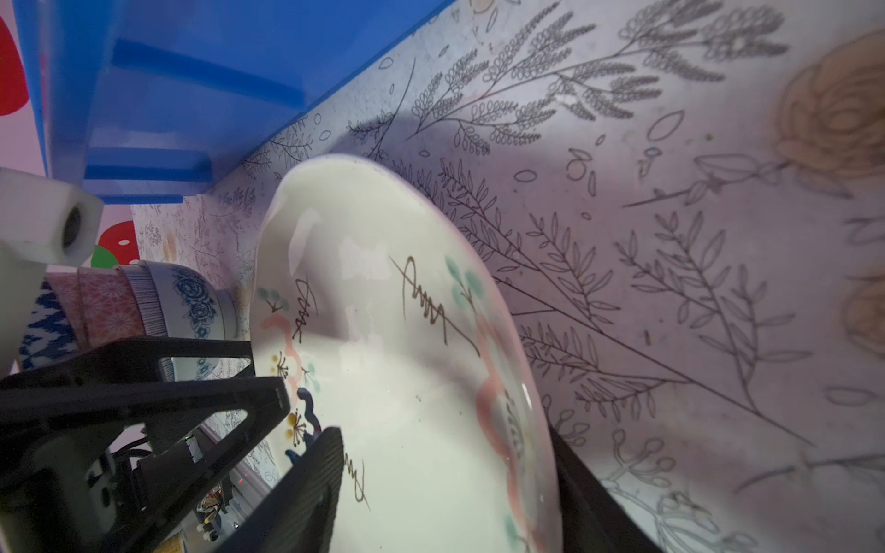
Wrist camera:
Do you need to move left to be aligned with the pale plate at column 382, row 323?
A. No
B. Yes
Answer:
B
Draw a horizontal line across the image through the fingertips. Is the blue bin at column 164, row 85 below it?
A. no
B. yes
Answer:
A
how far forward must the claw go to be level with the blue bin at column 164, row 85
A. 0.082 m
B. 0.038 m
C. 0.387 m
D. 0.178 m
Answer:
A
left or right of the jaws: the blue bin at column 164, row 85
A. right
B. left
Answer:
B
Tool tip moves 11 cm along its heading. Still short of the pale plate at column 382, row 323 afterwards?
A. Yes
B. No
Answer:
B
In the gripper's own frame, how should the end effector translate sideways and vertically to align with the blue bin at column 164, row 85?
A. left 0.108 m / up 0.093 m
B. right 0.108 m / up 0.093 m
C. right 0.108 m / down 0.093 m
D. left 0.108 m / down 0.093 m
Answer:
A
